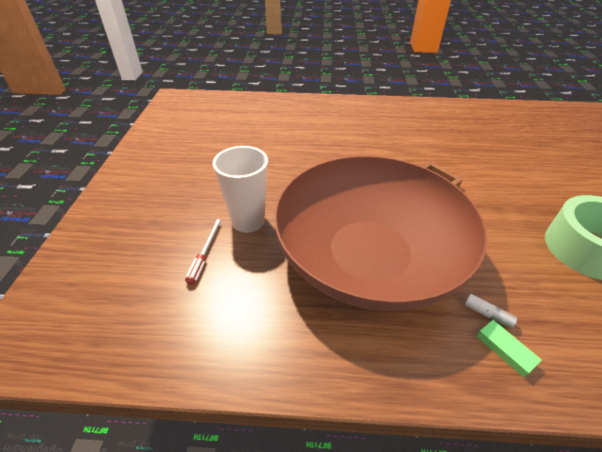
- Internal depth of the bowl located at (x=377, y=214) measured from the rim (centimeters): 6.0
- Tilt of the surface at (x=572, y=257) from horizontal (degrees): 90
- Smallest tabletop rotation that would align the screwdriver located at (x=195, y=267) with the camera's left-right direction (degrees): 80
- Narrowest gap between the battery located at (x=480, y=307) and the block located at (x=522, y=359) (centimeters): 0.6
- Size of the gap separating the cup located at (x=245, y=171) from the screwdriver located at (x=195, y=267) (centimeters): 1.3
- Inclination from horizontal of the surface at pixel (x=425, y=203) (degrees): 38
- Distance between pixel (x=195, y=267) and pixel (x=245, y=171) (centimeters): 14.0
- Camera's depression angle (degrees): 45
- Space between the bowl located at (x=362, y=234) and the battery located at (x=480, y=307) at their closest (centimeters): 2.5
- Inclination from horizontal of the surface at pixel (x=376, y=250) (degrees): 0
